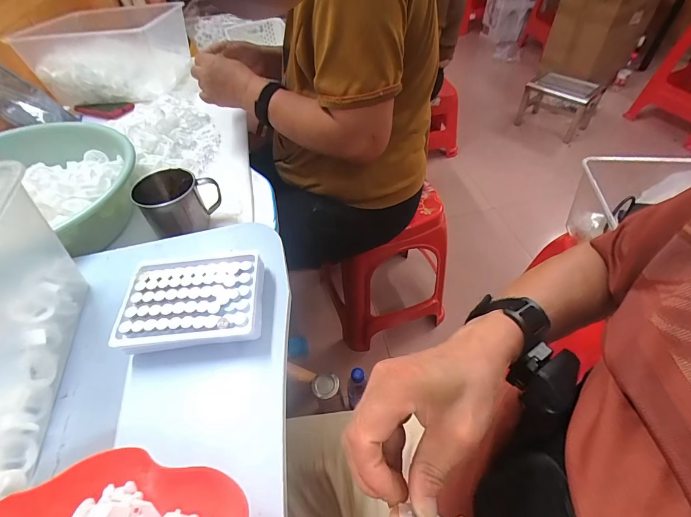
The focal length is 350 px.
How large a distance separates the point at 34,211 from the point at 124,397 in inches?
7.73

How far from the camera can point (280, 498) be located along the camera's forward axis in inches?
10.24

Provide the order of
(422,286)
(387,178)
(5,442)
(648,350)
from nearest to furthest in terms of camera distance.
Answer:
(648,350) < (5,442) < (387,178) < (422,286)

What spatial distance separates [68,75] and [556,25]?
253.7cm

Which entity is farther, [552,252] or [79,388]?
[552,252]

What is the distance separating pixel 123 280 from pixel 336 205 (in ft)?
1.175

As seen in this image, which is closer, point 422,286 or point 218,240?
point 218,240

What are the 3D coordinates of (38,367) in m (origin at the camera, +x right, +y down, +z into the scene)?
(-0.268, 0.095, 0.308)

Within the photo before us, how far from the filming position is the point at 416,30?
0.529 meters

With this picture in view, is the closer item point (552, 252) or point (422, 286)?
point (552, 252)

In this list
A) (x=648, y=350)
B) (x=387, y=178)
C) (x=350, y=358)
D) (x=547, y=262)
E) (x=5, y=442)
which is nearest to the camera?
(x=648, y=350)

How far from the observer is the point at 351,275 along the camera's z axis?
938 millimetres

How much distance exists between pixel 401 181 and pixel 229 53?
378mm

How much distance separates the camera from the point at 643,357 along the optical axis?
217 mm

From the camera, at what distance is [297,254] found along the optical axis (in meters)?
0.694

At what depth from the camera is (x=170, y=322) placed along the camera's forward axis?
1.068 feet

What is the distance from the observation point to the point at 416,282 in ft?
4.186

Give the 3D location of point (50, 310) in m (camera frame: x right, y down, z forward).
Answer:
(-0.279, 0.049, 0.333)

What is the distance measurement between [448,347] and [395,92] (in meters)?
0.376

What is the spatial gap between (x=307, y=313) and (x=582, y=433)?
111.1cm

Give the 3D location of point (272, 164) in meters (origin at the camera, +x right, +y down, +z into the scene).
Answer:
(-0.147, -0.189, 0.709)

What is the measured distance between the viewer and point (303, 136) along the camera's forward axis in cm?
52.7

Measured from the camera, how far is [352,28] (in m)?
0.445
